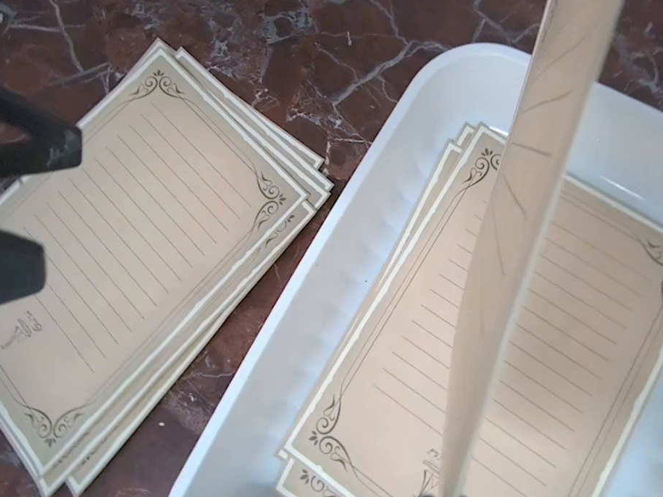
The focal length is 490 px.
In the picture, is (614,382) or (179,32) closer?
(614,382)

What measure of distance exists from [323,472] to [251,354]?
9.9 cm

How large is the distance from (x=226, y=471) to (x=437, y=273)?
0.564 ft

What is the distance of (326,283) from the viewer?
1.028 feet

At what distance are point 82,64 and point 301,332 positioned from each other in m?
0.317

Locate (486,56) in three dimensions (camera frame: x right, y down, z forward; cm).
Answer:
(9.9, -11.4, 29.4)

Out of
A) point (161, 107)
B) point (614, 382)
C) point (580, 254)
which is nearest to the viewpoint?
point (614, 382)

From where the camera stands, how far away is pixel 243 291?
37.5cm

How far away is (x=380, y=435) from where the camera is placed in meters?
0.327

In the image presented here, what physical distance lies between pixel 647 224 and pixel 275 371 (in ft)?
0.862

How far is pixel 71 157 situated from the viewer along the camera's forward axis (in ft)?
0.689

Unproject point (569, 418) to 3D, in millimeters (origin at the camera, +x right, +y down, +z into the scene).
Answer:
(153, 103, 291)

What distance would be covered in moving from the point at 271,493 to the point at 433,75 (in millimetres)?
273

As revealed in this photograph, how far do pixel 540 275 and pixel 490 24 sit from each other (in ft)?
0.650

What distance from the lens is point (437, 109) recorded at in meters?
0.321

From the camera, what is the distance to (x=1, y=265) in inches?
5.97

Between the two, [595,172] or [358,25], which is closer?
[595,172]

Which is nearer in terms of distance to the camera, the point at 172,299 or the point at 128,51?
the point at 172,299

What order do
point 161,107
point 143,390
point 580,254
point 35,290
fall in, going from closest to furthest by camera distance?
1. point 35,290
2. point 580,254
3. point 143,390
4. point 161,107

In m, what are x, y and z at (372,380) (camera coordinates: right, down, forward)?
(0.031, 0.084, 0.336)

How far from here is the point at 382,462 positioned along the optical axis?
0.322 meters

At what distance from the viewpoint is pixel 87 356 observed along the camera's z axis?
404 millimetres

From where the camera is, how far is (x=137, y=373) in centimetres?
38.9
